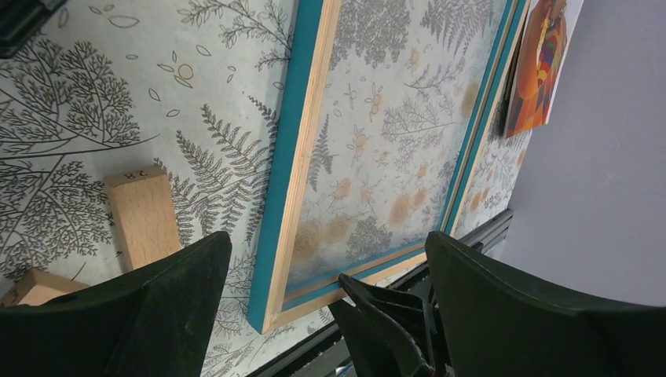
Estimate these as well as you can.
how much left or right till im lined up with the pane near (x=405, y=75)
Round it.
0.07 meters right
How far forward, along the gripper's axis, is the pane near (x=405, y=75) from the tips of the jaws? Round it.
around 0.19 meters
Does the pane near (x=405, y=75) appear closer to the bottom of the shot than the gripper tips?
no
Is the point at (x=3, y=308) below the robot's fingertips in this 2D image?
yes
